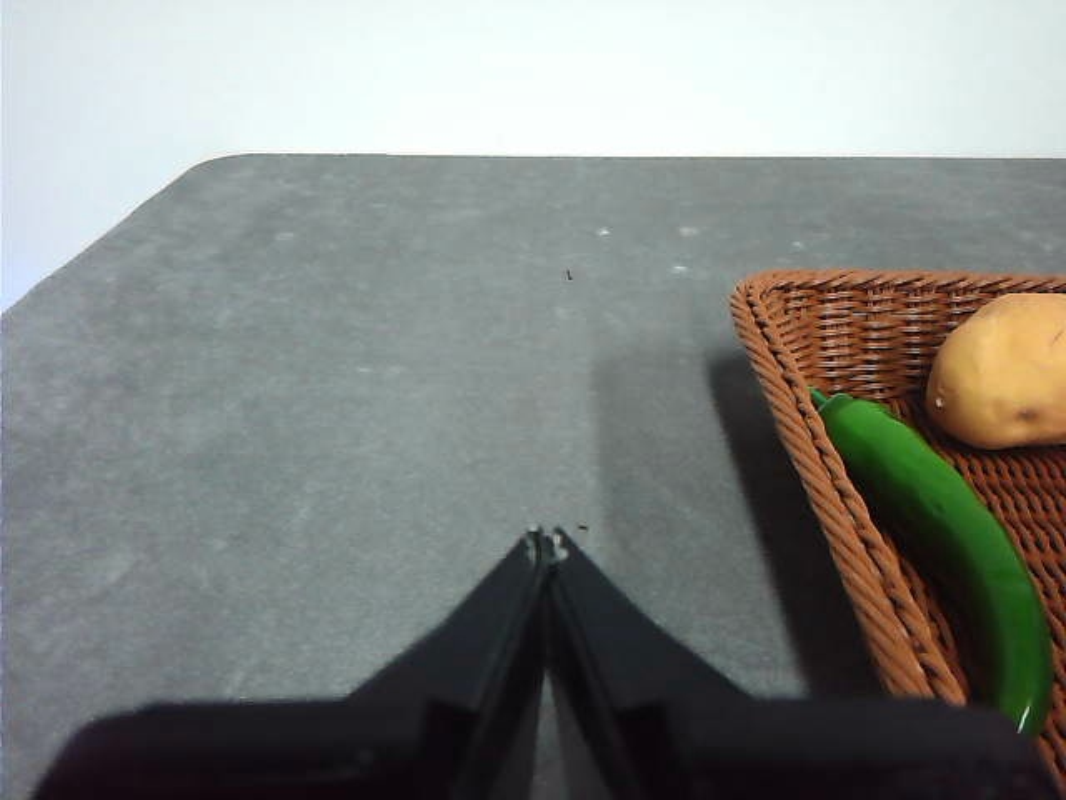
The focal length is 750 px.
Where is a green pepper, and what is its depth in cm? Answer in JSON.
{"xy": [941, 540], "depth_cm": 25.4}
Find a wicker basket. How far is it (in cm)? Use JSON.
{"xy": [783, 357], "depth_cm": 29.6}
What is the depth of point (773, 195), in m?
0.644
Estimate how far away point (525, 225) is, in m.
0.584
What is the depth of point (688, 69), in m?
0.698
